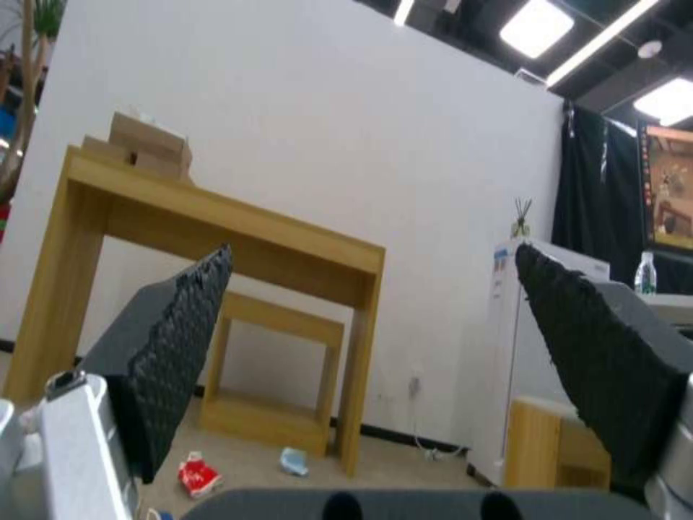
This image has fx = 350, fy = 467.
### Please tell me the depth of the surface at [469, 440] as seen from the camera. Round it.
2.3 m

### What's the as-the-crow-flies distance from the surface at [120, 217] to the surface at [593, 172]? Round it.
3.1 m

### Could you estimate how much farther the surface at [383, 385] is from the camera than the surface at [120, 217]? Round it.
0.5 m

### From where the camera stands, is the surface at [337, 300] or the surface at [263, 230] closer?
the surface at [263, 230]

### Estimate the true distance between the surface at [469, 440] and the surface at [383, 385]. Round it.
0.6 m

